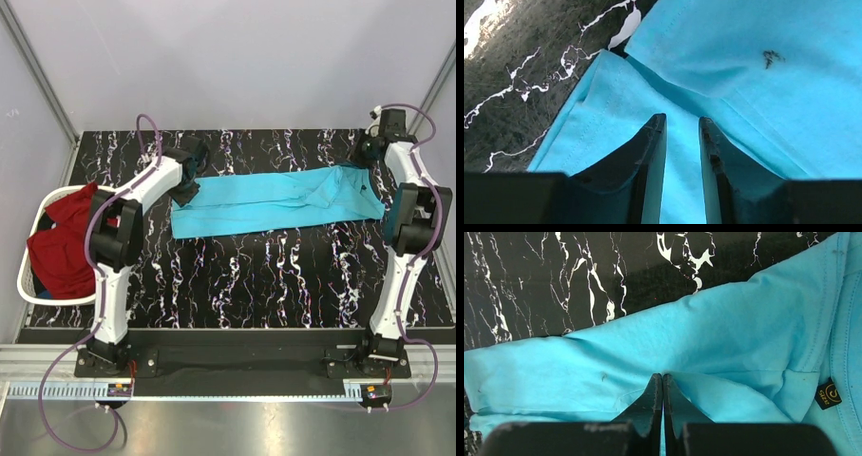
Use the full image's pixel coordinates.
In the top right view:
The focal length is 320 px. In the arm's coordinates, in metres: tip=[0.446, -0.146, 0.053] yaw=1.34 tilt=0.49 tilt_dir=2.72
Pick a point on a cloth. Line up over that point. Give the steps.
Cloth: at (809, 25)
Going straight down, the gripper lands at: (677, 95)
Offset right in the image: about 0.072 m
Offset up in the image: about 0.040 m
Image right, in the arm's axes = (cos(yaw), sin(yaw)) = (cos(1.34), sin(1.34)) = (0.229, 0.973)
Image up, in the arm's axes = (-sin(yaw), cos(yaw)) = (-0.973, 0.229)
Move = offset right * image right + offset up * image up = 0.072 * (0.229, 0.973) + 0.040 * (-0.973, 0.229) = (-0.022, 0.079) m
New position = tip + move = (0.446, -0.146) + (-0.022, 0.079) = (0.424, -0.067) m
Distance to move = sqrt((-0.022)^2 + 0.079^2) = 0.082 m
Lined up before moving (within 0.02 m)? 0.082 >= 0.02, so no
